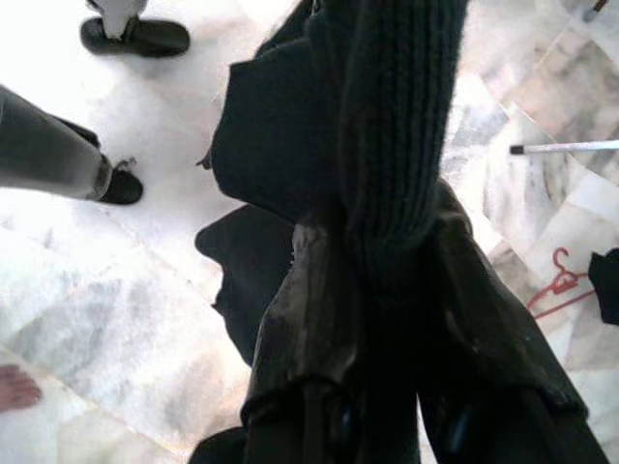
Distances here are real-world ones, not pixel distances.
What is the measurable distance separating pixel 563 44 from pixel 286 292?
123.2 centimetres

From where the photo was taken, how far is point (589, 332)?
110.6cm

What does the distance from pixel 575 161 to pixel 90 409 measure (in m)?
1.305

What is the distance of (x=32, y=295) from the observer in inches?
27.99

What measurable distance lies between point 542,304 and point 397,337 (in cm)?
117.9

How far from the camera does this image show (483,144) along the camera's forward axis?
0.966 metres

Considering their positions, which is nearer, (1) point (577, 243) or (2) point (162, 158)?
(2) point (162, 158)

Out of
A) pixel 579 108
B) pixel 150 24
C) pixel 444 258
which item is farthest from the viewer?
pixel 579 108

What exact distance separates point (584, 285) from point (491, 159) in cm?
47.5

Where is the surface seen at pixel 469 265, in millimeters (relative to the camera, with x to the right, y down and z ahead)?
(26, 6, 62)

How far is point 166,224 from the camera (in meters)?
0.764

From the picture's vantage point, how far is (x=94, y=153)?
0.408m

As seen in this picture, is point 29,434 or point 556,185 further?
point 556,185

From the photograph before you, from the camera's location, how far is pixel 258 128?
0.114 metres

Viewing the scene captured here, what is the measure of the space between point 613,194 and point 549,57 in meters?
0.437

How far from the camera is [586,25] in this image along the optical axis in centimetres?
100.2

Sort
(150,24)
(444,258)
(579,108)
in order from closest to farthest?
1. (444,258)
2. (150,24)
3. (579,108)

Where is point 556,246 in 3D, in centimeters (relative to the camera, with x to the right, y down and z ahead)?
(67.2, 5.8, 105.0)

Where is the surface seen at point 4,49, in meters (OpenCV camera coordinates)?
(-0.526, -0.303, 0.666)

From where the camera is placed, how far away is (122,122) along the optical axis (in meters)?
0.721

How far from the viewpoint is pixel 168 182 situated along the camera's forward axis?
756 millimetres

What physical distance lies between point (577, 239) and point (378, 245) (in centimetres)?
124.0

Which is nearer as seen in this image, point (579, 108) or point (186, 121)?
point (186, 121)
